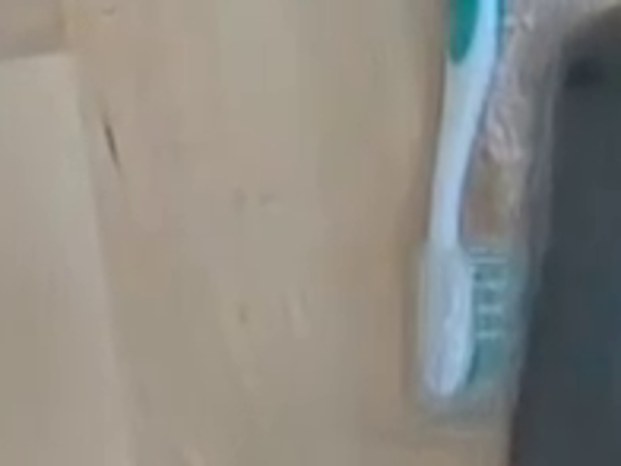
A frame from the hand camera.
<question>Please identify which of the surface at column 26, row 359 and the surface at column 397, row 258 is nearest the camera. Reply in plain English.</question>
<answer>That's the surface at column 26, row 359.</answer>
<question>Tell me the distance from the viewpoint to the surface at column 388, row 458. Measure in cm. Reply in plain English.</question>
<answer>About 23.7 centimetres from the camera.</answer>
<question>From where this photo was taken, how far away is the surface at column 362, row 182, in cm? Reply in plain English.</question>
<answer>Around 23.4 centimetres.</answer>
<question>What depth would a depth sensor at the camera report for the surface at column 156, row 445, in cm? Reply in plain English.</question>
<answer>The depth is 21.6 centimetres.</answer>
<question>Guess how far the surface at column 597, row 52 is from the lens. Measure in cm. Reply in plain English.</question>
<answer>I'd say 23.6 centimetres.</answer>
<question>Please report the distance between the lens and the surface at column 36, row 61. Measure in cm. Reply in plain English.</question>
<answer>Approximately 20.6 centimetres.</answer>
